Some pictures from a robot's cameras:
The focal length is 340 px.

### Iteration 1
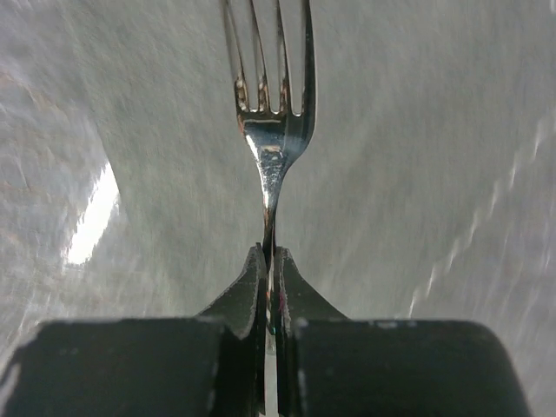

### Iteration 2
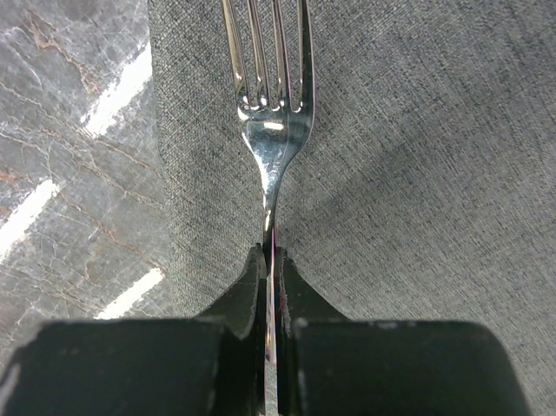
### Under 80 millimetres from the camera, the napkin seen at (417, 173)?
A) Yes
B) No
B)

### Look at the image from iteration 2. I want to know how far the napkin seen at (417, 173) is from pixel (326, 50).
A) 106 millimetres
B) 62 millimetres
B)

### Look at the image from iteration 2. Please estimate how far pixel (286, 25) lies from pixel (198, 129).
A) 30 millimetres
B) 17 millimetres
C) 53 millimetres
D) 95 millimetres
C)

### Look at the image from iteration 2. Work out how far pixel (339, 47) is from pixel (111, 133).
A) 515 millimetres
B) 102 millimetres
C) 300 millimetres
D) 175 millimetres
B)

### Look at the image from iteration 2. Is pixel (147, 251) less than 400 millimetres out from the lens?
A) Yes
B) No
A)

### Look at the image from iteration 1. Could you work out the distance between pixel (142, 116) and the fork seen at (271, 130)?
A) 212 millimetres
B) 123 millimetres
B)

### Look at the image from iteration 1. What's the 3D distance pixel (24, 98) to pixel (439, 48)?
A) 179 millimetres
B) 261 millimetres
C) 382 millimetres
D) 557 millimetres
B)

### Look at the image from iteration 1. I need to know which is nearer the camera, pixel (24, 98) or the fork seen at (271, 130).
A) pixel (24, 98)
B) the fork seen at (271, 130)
B)

